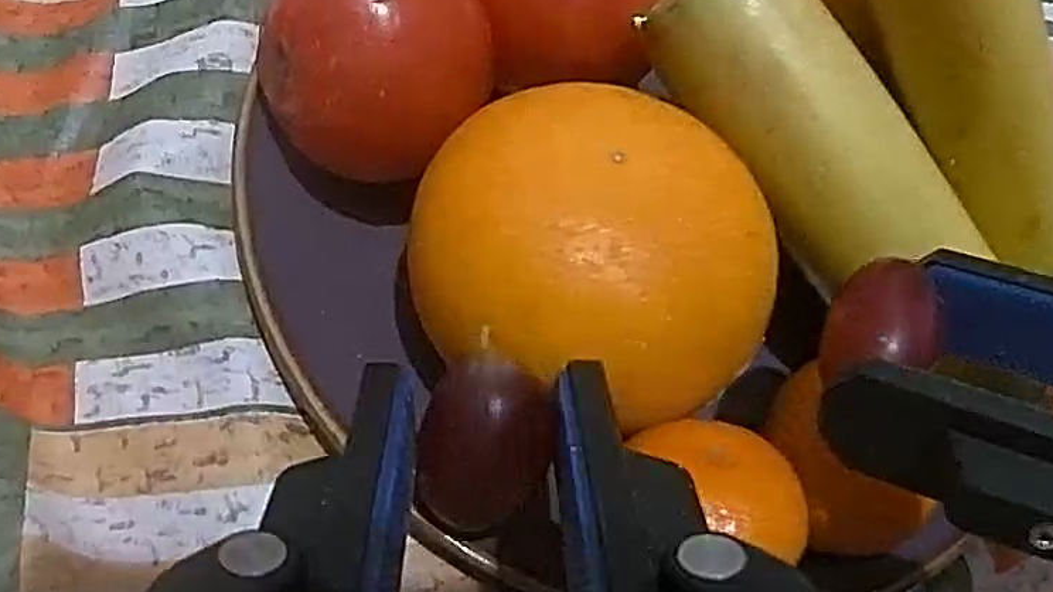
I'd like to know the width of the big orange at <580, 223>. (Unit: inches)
About 2.4 inches across.
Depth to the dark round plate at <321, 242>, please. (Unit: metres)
The dark round plate at <321, 242> sits about 0.155 metres away.
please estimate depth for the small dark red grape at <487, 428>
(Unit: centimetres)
Somewhere near 11.9 centimetres.
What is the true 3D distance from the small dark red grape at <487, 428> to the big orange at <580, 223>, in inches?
Around 1.3 inches.
